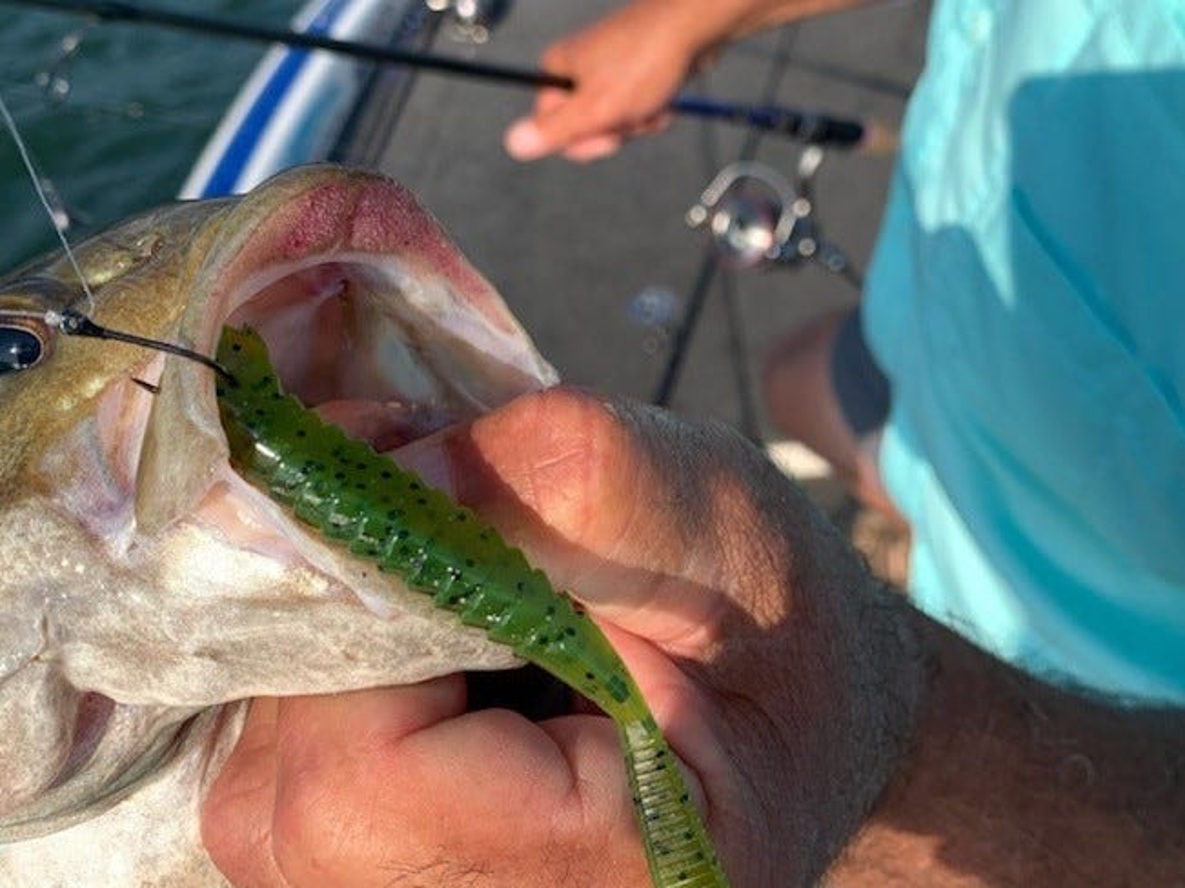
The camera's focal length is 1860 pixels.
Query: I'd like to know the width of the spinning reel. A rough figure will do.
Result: 8 centimeters
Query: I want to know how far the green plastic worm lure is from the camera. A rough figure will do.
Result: 26 centimeters
